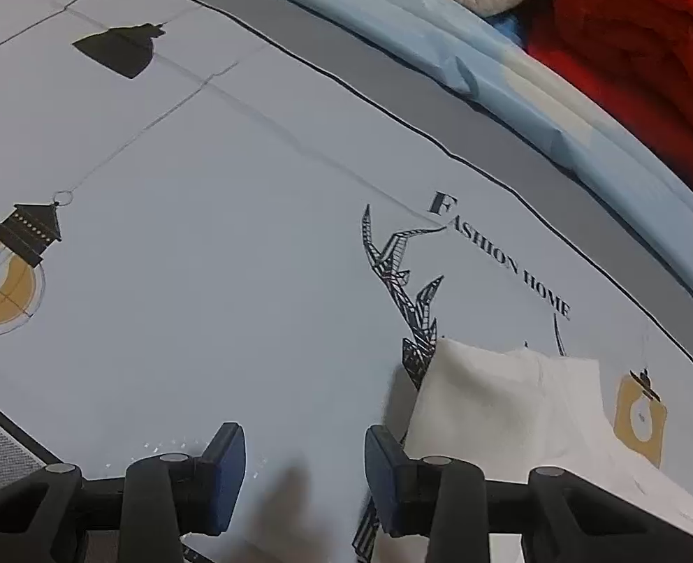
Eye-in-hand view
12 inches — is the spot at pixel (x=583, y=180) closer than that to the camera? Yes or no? no
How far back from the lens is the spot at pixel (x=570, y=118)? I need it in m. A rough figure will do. I'd estimate 0.48 metres.
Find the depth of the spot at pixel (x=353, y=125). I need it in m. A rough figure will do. Its depth is about 0.36 metres.
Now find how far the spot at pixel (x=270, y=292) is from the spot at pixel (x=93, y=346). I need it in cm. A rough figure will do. roughly 9 centimetres
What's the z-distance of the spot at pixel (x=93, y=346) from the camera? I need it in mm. Looks like 209 millimetres.
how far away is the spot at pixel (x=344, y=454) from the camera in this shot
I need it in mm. It's 232 millimetres away.
